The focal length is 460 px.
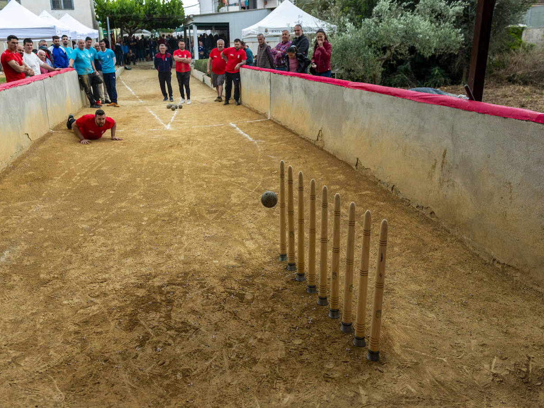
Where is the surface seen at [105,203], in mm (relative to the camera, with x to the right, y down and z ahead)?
(-2446, -6, 6669)

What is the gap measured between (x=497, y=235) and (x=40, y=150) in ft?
27.8

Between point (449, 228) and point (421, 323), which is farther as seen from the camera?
point (449, 228)

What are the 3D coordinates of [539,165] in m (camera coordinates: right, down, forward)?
(2.47, -0.36, 4.30)

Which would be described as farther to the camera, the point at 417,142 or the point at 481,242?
the point at 417,142

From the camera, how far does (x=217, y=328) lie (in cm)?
386

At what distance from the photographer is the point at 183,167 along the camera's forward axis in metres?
8.37

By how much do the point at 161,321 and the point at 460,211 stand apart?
3.61 metres

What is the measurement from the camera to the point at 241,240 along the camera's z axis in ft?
18.3

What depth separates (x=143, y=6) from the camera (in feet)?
158

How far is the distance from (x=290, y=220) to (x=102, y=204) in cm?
338

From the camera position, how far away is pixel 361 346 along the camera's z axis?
3617 millimetres

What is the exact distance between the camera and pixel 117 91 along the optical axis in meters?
21.3

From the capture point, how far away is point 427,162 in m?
6.08

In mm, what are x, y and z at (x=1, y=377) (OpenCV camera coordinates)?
(-1961, 1255, 3270)

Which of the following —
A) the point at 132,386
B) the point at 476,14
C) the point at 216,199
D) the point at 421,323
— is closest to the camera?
the point at 132,386

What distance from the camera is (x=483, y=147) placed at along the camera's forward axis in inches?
199

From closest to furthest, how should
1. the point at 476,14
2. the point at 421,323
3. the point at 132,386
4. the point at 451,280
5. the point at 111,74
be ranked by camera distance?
the point at 132,386
the point at 421,323
the point at 451,280
the point at 476,14
the point at 111,74

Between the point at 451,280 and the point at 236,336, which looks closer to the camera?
the point at 236,336

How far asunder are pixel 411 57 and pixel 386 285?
1601cm

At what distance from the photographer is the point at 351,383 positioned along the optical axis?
3254 mm

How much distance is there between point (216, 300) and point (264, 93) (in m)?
10.2

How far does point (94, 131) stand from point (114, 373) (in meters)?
7.93
